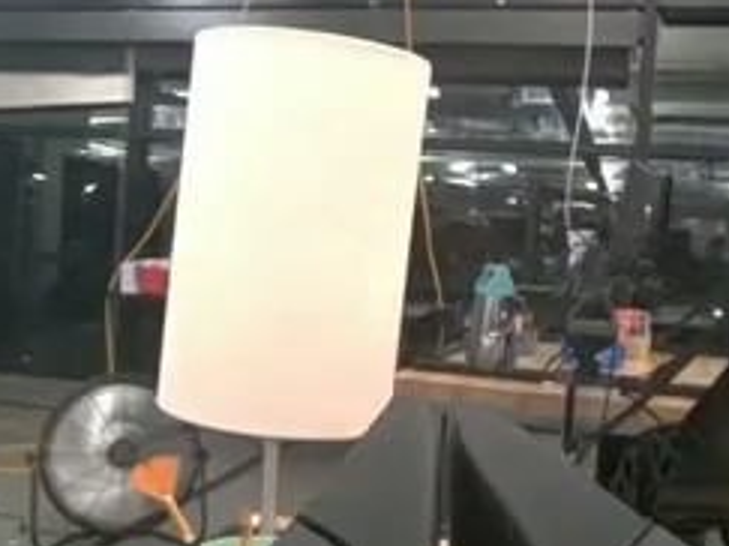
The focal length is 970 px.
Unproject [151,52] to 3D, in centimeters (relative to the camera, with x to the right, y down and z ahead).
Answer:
(-105.3, -109.4, 483.3)

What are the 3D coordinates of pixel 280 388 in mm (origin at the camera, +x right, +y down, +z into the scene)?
(-50, 69, 582)

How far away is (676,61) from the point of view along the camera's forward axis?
4238 mm

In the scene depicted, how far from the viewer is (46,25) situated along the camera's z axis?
492.5 cm

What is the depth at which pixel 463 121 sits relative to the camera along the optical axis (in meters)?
4.562

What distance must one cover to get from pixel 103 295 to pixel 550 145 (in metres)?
2.306

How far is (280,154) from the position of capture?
573 mm

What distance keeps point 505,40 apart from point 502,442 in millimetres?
4574

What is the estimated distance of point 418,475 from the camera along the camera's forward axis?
0.082 metres

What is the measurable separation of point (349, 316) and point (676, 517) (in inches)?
12.17

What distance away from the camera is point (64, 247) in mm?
4946

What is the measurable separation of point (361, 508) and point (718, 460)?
641 millimetres

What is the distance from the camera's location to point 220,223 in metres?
0.584

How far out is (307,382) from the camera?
584 millimetres

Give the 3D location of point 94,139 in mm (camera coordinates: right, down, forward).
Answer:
(-1355, -672, 4908)

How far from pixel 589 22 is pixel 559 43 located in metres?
0.160

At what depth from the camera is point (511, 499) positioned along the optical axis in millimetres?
78

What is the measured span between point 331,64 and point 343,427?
0.735ft
